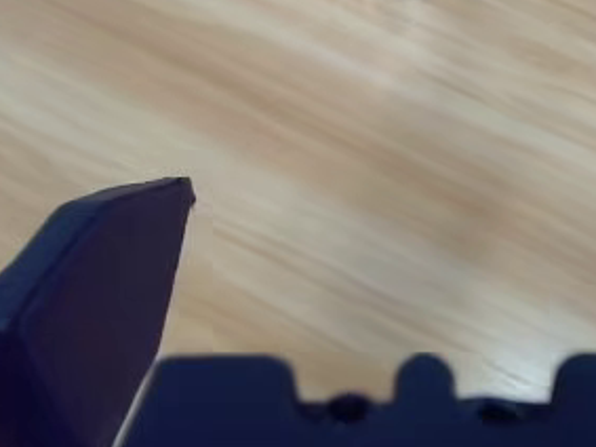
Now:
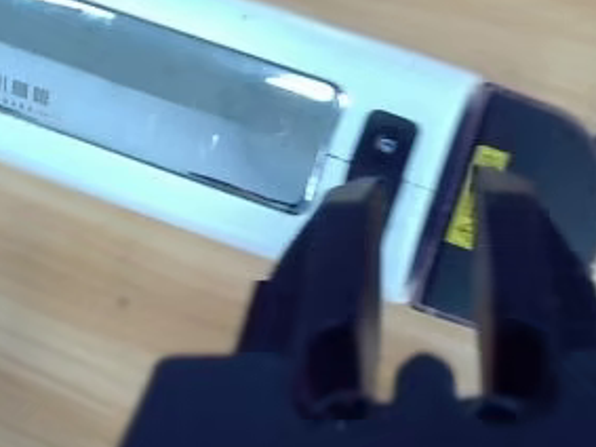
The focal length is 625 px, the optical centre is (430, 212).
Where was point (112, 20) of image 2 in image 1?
out of view
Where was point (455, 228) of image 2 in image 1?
out of view
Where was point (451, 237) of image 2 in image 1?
out of view
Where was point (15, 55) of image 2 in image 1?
out of view
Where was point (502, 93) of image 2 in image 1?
out of view
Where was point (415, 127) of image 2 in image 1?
out of view
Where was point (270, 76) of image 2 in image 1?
out of view
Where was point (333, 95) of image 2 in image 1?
out of view
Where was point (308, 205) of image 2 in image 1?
out of view
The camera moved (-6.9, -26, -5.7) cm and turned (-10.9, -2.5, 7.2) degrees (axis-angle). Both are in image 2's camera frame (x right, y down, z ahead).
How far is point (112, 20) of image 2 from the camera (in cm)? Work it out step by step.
In image 1: out of view, so can't triangulate
Depth by eye ≈ 23.2 cm
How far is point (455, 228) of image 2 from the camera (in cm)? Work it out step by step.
In image 1: out of view, so can't triangulate
Depth by eye ≈ 27.1 cm
